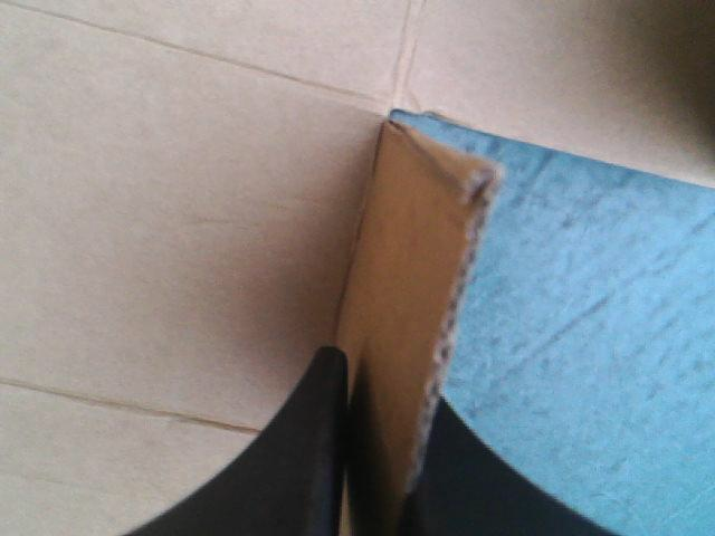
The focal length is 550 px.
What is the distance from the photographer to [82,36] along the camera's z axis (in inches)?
5.41

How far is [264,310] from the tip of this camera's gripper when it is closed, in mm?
45

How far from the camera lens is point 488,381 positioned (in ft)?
0.538

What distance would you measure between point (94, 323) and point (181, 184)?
4.6 cm

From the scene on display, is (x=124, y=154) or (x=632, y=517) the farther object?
(x=632, y=517)

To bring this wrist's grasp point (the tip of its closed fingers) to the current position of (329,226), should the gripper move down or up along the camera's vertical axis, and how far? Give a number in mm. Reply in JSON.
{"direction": "up", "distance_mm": 37}

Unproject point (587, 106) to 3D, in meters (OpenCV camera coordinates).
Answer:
(0.062, -0.036, 0.149)

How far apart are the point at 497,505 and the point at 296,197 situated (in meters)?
0.100

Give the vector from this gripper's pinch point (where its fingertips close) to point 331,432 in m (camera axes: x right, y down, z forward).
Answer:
(-0.005, -0.003, -0.037)

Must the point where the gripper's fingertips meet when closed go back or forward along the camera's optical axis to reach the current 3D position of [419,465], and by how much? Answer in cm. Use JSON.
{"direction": "back", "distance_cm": 4.8}

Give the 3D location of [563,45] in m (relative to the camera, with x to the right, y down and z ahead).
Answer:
(0.054, -0.052, 0.146)

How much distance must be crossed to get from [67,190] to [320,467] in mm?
109

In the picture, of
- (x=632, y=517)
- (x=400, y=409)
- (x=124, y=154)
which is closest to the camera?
(x=400, y=409)

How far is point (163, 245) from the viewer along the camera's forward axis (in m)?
0.150

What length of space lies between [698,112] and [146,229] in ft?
0.501

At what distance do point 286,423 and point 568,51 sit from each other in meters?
0.119

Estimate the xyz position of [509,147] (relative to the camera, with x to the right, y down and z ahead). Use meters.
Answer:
(0.042, -0.026, 0.150)

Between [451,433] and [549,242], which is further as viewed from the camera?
[549,242]

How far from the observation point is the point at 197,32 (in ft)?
0.456

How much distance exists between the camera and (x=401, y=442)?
7.6 cm

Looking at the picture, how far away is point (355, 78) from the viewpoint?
144 millimetres

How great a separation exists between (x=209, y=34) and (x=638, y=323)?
14.4 centimetres

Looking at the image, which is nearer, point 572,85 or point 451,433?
point 451,433

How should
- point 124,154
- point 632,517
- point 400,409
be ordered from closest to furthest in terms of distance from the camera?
point 400,409, point 124,154, point 632,517

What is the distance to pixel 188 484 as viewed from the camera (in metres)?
0.164

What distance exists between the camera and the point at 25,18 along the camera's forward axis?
13.6 centimetres

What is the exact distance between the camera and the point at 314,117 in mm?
145
